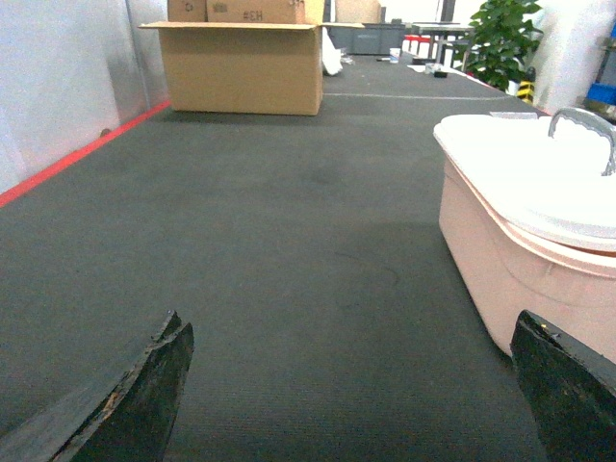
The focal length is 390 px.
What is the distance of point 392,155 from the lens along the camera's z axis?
88.3 cm

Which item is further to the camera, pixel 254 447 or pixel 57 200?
pixel 57 200

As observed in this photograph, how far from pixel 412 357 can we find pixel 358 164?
535 millimetres

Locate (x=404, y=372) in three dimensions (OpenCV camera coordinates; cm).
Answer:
(8.3, 12.3, 35.5)

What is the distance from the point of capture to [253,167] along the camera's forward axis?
31.63 inches

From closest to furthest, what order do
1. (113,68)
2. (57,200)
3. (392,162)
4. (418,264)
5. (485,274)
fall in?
(485,274)
(418,264)
(57,200)
(392,162)
(113,68)

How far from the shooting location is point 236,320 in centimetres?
40.9

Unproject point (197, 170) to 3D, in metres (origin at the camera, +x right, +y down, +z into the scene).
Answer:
(-0.236, -0.139, 0.784)

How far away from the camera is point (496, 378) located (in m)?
0.35

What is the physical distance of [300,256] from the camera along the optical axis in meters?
0.51

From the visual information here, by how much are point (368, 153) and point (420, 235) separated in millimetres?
384

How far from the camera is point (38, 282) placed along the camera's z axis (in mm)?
462

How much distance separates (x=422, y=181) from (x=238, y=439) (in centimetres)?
58.8

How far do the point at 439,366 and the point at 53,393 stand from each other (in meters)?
0.34

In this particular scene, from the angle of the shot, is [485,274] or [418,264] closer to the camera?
[485,274]

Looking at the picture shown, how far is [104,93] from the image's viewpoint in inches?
39.58

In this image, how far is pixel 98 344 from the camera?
1.249 feet

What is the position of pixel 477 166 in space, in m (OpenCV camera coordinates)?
(0.155, -0.069, 0.367)

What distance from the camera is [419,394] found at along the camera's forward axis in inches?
13.30

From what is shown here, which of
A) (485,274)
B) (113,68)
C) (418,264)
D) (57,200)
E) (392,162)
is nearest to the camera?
(485,274)

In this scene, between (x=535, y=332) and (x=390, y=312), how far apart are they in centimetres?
33.6

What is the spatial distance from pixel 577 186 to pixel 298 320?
0.925 ft

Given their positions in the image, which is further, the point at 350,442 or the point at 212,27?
the point at 212,27
